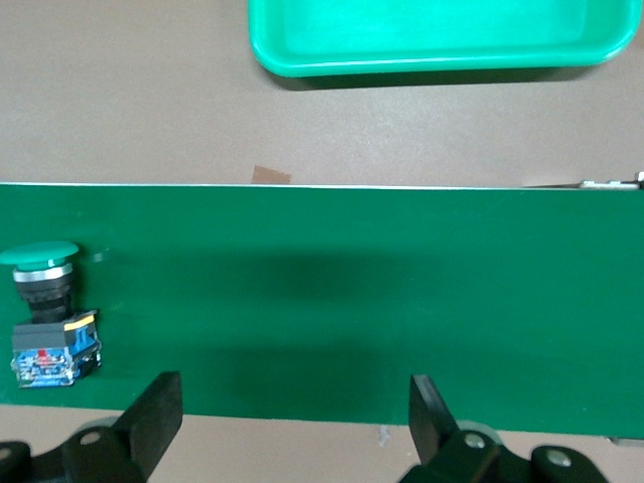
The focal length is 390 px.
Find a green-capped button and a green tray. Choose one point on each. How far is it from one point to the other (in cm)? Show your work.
Green-capped button: pixel (43, 256), depth ~ 22.3 cm
Green tray: pixel (296, 302), depth ~ 23.7 cm
Offset across the image ~ 14.8 cm
Depth offset = 23.7 - 22.3 = 1.4 cm
Straight-line distance = sqrt(offset across the image**2 + depth offset**2) = sqrt(14.8**2 + 1.4**2) = 14.9 cm
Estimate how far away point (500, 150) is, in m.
0.285
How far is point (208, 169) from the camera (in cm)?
30.3
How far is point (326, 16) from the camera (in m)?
0.281
